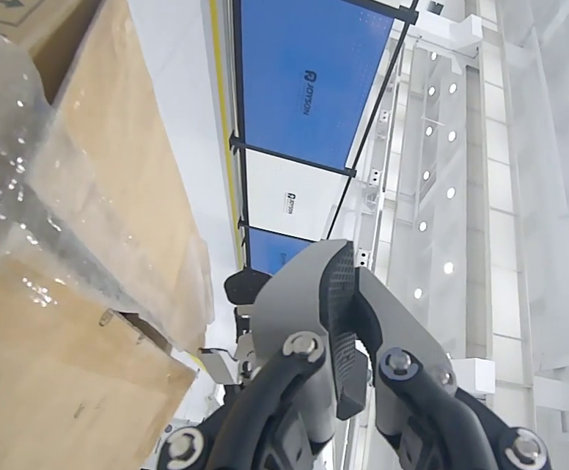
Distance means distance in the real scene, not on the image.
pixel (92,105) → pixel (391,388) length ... 161 millimetres.
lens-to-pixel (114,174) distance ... 182 millimetres.
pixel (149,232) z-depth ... 220 millimetres.
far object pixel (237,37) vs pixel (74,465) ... Pixel (237,37).
